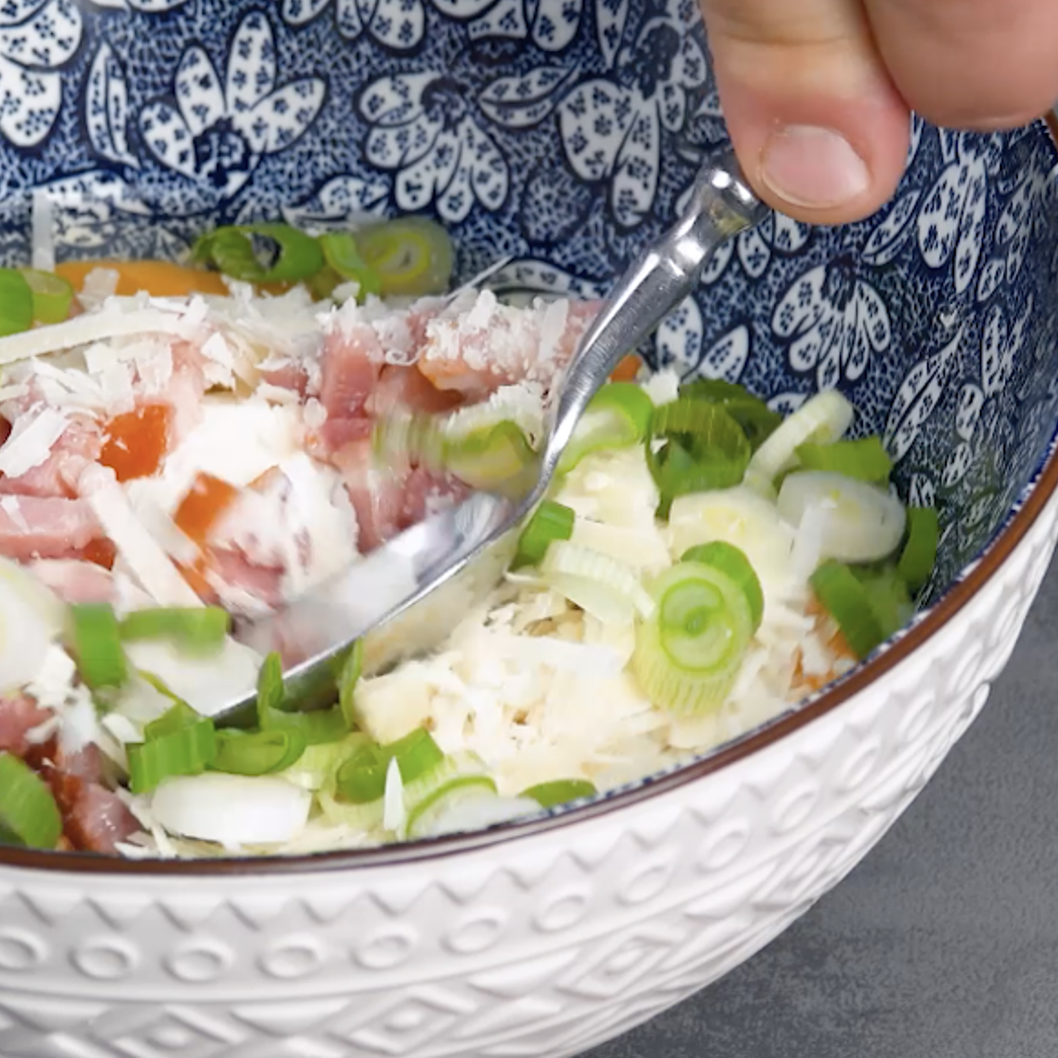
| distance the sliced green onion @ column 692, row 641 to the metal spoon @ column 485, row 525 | 3.3 centimeters |
